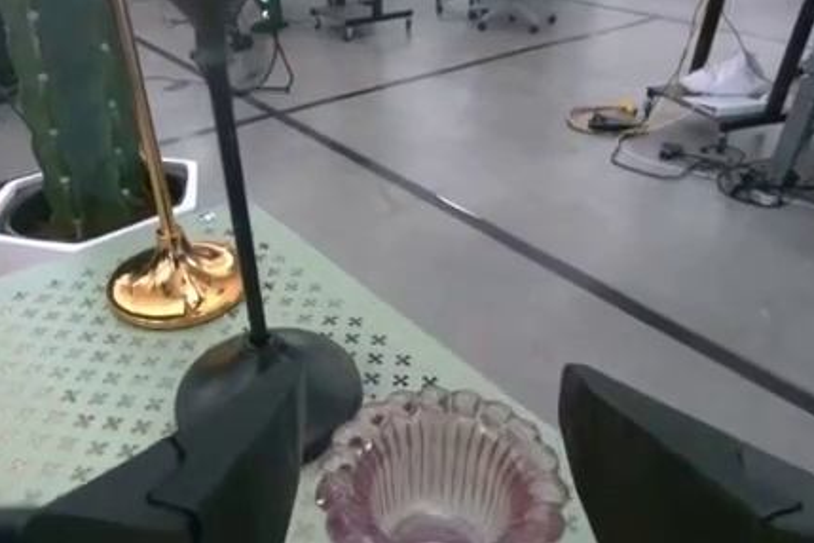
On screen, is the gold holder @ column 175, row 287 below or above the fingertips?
In the photo, the gold holder @ column 175, row 287 is above the fingertips.
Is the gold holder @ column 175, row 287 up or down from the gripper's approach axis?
You'd move down.
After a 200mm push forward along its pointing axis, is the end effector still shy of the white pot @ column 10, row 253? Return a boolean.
true
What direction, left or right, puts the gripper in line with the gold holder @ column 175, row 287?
My answer: left.
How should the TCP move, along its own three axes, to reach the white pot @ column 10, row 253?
Move the gripper 222mm left, 52mm down and 243mm forward.
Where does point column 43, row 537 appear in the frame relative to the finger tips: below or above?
In the frame, point column 43, row 537 is below the finger tips.
